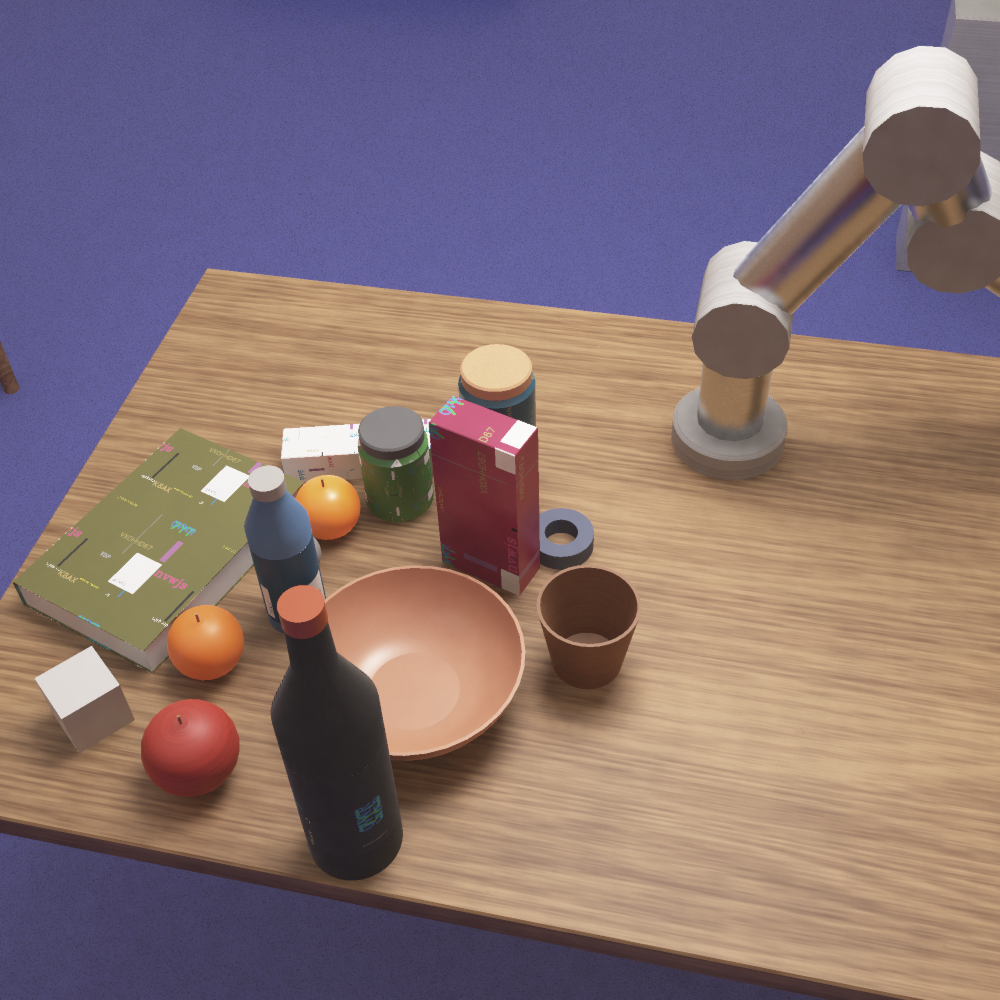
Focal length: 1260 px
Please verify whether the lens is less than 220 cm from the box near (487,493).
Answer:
yep
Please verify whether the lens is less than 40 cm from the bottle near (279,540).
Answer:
nope
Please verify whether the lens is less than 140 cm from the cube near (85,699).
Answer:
yep
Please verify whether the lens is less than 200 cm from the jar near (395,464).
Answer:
yep
